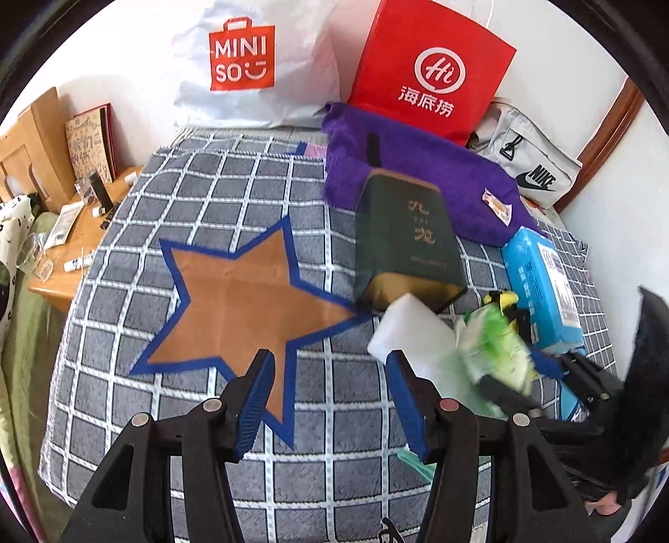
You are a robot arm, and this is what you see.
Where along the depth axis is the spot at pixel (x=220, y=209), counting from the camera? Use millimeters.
The camera is 234 millimeters from the spot at pixel (x=220, y=209).
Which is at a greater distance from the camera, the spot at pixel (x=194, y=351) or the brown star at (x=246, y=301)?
My answer is the brown star at (x=246, y=301).
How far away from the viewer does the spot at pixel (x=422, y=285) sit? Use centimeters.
17.8 centimeters or so.
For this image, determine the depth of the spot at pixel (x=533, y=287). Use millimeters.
It's 236 millimeters away.
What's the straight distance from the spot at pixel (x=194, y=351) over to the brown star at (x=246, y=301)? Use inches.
It comes to 2.3 inches.
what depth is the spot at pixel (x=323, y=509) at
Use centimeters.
Around 13.5 centimeters.
